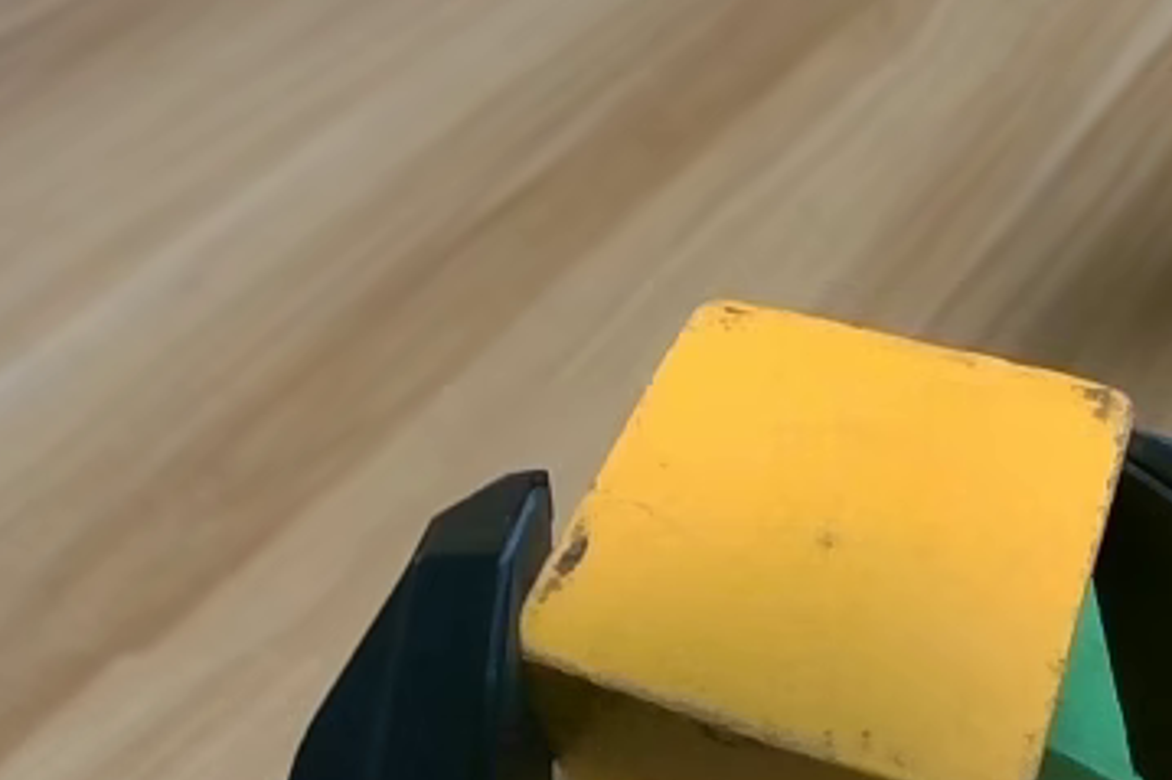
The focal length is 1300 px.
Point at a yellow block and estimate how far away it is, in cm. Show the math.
Pixel: (824, 608)
Endpoints: (565, 534), (1062, 685)
Size in pixels = sqrt((1062 - 565)**2 + (685 - 534)**2) = 519 px
Physical size ~ 3.9 cm
Distance from the camera = focal length * physical size / size in pixels = 1300 * 3.9 / 519 = 9.8 cm
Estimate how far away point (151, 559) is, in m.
0.275
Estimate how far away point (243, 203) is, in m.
0.342
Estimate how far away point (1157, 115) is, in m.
0.354
